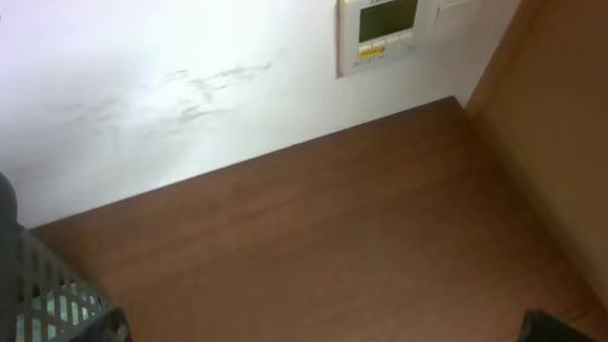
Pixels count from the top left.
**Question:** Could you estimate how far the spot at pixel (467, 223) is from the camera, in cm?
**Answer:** 58.2 cm

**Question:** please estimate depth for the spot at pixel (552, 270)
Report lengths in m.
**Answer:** 0.534 m

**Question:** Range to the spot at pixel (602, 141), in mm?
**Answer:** 509 mm

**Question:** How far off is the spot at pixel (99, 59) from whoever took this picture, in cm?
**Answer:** 43.1 cm

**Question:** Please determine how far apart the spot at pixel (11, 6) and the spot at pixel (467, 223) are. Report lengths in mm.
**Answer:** 598 mm

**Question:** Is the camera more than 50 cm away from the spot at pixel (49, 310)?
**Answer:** no

